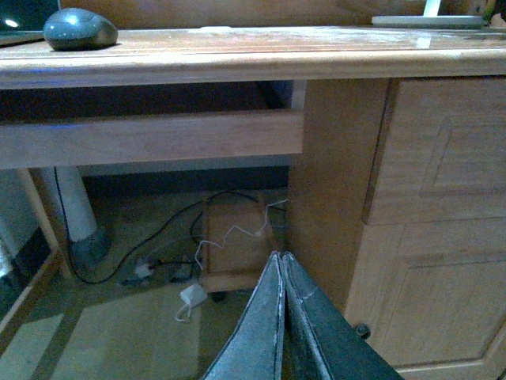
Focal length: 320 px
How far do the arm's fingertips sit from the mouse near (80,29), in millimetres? 361
